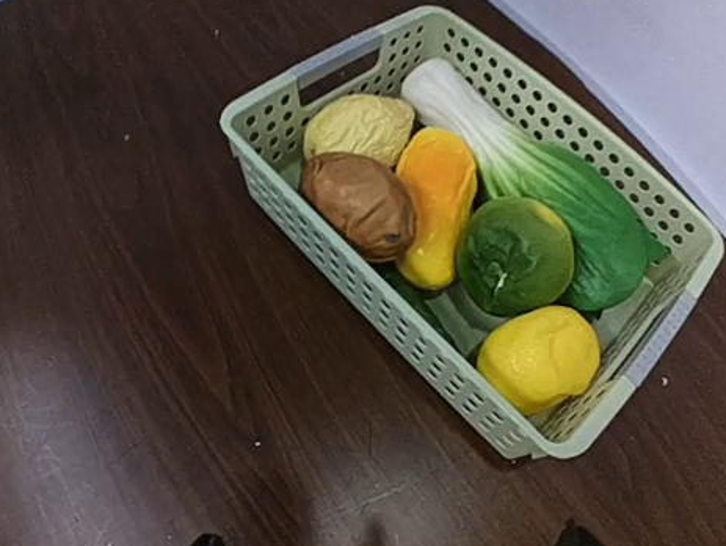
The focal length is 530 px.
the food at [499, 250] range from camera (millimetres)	300
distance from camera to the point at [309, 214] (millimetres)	296
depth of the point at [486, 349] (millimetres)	302
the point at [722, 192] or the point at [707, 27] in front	point at [707, 27]
